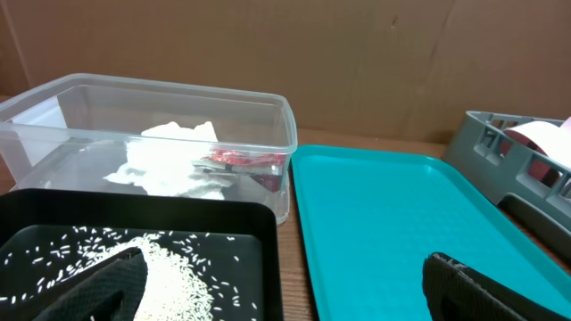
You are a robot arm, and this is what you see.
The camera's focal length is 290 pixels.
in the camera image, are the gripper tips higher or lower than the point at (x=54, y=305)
higher
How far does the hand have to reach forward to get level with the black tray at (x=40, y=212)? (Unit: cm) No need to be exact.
17 centimeters
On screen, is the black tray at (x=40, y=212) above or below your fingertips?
above
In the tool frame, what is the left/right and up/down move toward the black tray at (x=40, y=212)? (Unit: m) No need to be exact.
left by 0.25 meters, down by 0.10 meters
